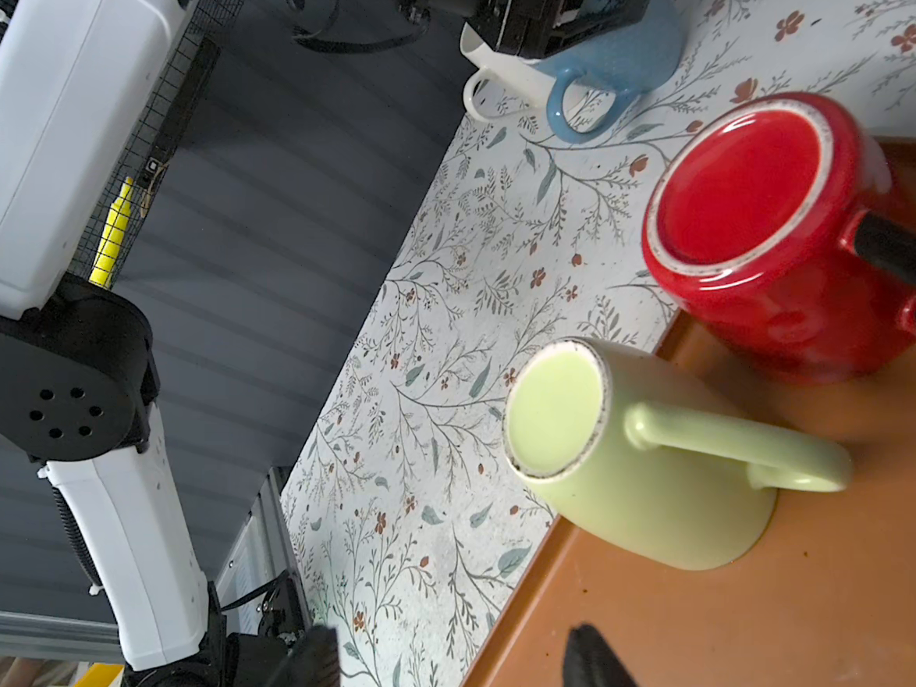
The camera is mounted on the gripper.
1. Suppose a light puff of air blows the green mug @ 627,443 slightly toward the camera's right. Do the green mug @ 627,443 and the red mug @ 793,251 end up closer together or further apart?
closer together
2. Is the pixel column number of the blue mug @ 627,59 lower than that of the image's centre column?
no
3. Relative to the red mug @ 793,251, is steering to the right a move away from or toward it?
toward
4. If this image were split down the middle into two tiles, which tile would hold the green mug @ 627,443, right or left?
right
